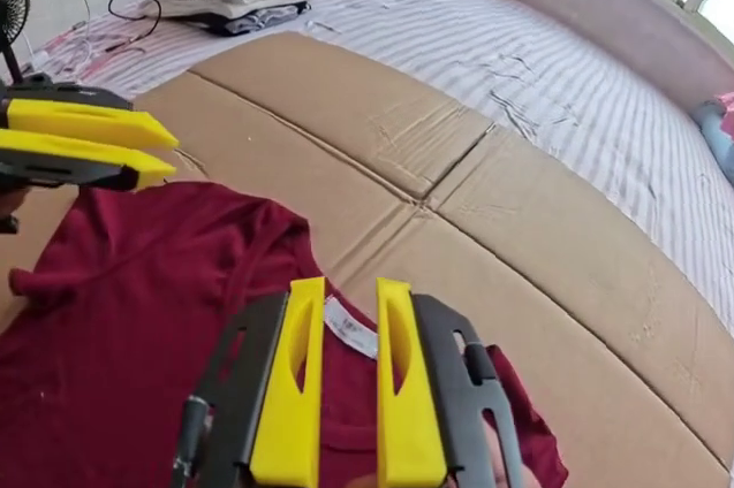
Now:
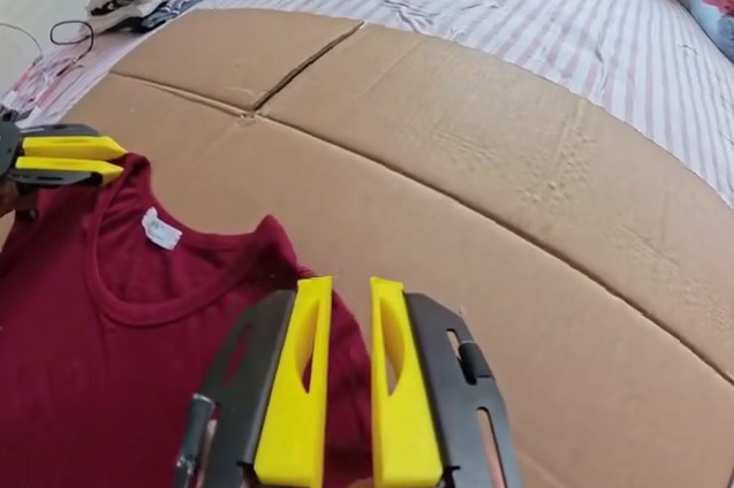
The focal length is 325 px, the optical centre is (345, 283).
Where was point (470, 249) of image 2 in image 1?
[606, 375]
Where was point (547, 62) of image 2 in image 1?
[619, 194]
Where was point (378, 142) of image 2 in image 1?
[540, 268]
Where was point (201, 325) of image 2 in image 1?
hidden
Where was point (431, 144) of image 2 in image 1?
[575, 278]
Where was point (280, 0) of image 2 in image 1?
[386, 55]
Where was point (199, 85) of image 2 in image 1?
[337, 137]
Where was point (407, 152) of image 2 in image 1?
[561, 283]
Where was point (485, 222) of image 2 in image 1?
[612, 354]
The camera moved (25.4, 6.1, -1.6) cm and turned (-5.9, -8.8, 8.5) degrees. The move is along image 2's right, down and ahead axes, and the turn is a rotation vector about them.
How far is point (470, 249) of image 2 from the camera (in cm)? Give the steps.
In image 1: (606, 375)
Lens distortion: too large to triangulate
Estimated depth ~ 27.9 cm
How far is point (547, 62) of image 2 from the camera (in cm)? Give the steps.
In image 1: (619, 194)
Lens distortion: too large to triangulate
Estimated depth ~ 42.0 cm
